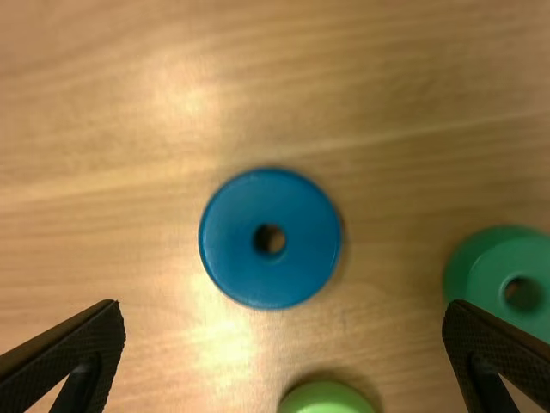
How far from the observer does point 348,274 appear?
0.554 ft

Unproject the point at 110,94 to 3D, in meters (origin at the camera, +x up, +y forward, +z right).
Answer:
(0.057, 0.173, -0.087)

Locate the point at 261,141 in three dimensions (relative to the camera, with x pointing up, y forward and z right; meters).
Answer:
(0.032, 0.169, -0.008)

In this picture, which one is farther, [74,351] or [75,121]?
[75,121]

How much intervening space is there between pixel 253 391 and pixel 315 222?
98 millimetres

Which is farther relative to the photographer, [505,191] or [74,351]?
[505,191]

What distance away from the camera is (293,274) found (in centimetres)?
15.2

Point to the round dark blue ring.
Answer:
(269, 238)

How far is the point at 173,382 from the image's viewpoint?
0.177 m

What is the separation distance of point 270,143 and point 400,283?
95 millimetres

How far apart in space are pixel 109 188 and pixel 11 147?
5.9cm

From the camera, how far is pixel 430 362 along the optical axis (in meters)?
0.168

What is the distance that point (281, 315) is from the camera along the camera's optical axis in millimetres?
172

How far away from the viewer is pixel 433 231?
165 mm

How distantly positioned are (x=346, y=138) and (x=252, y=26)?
2.90 inches

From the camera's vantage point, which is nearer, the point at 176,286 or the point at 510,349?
the point at 510,349

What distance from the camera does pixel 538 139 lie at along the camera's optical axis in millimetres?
160

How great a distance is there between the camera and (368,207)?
167 mm
